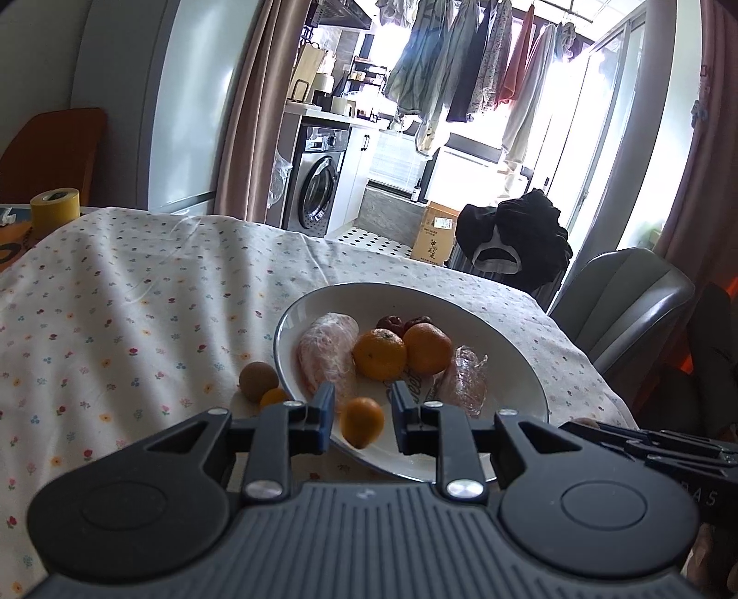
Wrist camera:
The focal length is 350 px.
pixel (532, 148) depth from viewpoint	167.8 centimeters
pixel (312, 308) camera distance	26.7 centimeters
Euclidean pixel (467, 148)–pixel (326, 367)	263.6 centimeters
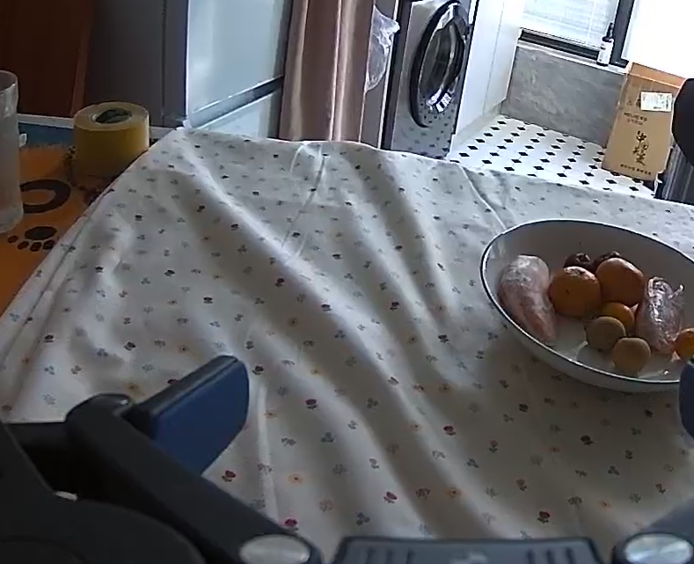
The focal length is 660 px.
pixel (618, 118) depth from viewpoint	243.9 centimeters
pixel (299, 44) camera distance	133.3 centimeters
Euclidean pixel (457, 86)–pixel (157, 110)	142.1 centimeters
